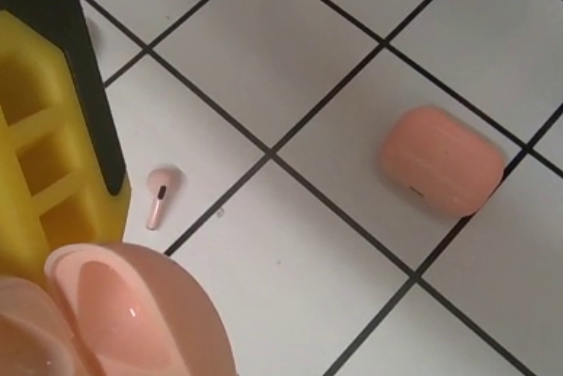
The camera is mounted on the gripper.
> Would a 10 cm slot accommodate the closed coral case seen at (441,158) widthwise? True or false?
True
> what is distance of the closed coral case seen at (441,158) to the camera
[centimeters] No need to be exact. Number only.
29
